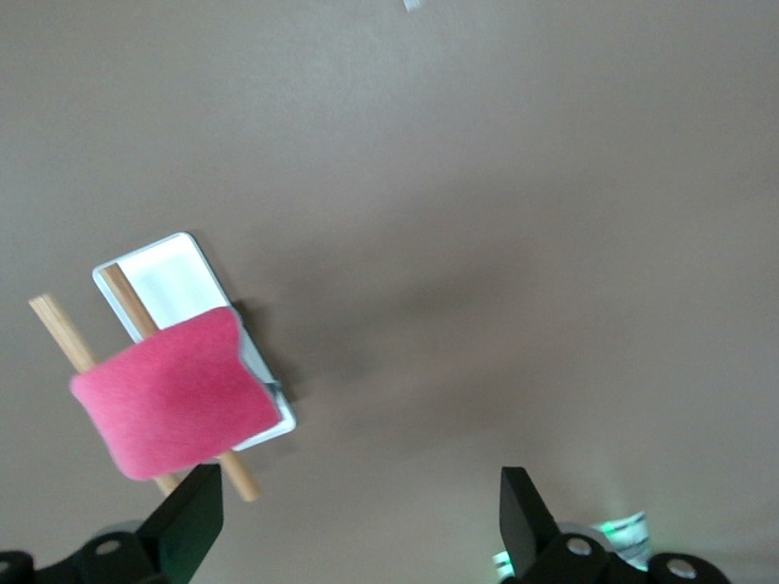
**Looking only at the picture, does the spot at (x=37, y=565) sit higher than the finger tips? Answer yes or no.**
No.

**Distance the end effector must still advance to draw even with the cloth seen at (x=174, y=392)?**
8.4 inches more.

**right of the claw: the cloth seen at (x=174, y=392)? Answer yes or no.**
no

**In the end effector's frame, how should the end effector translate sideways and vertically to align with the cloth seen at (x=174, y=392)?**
Move the gripper 6.6 inches left and 1.3 inches down.

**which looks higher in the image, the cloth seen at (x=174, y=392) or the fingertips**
The cloth seen at (x=174, y=392) is higher in the image.

